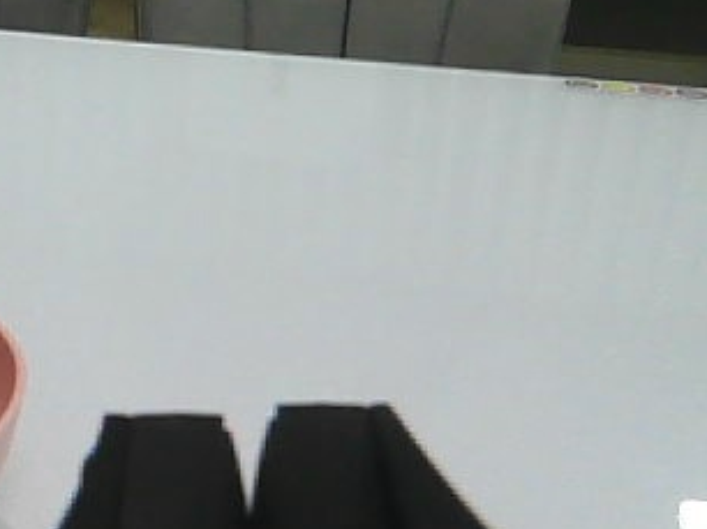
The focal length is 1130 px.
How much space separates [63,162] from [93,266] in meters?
0.138

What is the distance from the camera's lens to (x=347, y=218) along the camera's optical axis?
650 millimetres

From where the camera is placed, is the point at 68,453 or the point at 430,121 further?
the point at 430,121

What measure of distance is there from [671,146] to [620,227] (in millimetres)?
166

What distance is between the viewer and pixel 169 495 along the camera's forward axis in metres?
0.095

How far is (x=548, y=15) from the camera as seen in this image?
1.234 m

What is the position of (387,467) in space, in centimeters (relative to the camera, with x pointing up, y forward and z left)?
(-1.7, 10.1, -0.3)

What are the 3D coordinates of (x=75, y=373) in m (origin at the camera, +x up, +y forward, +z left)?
(-0.046, 0.475, 0.117)

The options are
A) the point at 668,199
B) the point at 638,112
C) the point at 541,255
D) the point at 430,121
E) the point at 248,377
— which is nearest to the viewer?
the point at 248,377

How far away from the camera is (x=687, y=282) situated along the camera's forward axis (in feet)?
2.061

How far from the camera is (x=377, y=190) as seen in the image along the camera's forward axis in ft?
2.277

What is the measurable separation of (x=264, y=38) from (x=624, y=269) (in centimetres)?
79.8

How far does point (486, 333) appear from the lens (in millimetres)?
551

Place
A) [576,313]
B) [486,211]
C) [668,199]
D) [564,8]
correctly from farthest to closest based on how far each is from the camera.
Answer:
1. [564,8]
2. [668,199]
3. [486,211]
4. [576,313]

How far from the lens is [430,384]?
1.656ft

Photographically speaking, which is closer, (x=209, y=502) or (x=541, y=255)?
(x=209, y=502)

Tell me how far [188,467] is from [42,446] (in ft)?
1.138

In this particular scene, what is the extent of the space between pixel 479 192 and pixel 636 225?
3.60 inches

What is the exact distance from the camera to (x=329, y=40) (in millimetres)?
1364

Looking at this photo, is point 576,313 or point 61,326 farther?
point 576,313

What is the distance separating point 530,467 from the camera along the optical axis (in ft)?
1.506

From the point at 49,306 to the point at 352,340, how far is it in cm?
14.1

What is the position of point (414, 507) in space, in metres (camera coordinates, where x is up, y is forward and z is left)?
(-0.019, 0.095, -0.005)
